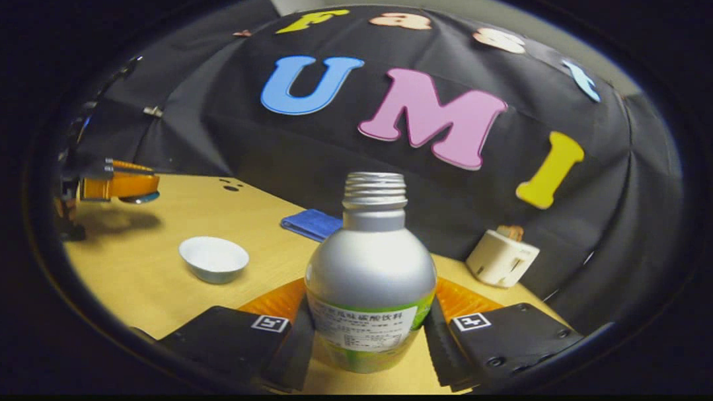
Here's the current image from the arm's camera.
Comparing how far pixel (297, 250) and pixel (506, 224) are from the camera, the nearer is pixel (297, 250).
The distance from the camera to pixel (276, 205) is 23.8in.
Measured in 3D, the distance from pixel (276, 205) to pixel (456, 54) is 30.5in.
For pixel (474, 104) versus pixel (377, 340), closer to the camera is pixel (377, 340).
The camera sees pixel (456, 54) at a depth of 17.3in.
